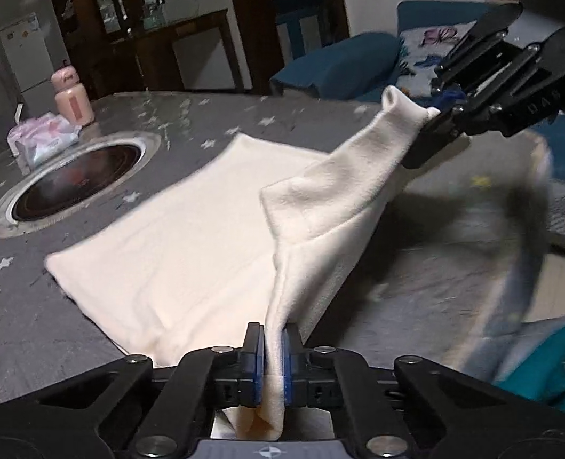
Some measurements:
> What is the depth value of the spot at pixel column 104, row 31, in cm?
The spot at pixel column 104, row 31 sits about 390.1 centimeters away.
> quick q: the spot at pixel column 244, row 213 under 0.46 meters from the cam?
Yes.
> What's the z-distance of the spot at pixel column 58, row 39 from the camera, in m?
The spot at pixel column 58, row 39 sits about 3.997 meters away.
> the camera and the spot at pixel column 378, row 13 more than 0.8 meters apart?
Yes.
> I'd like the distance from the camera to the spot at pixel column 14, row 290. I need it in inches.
The camera is 13.5 inches from the spot at pixel column 14, row 290.
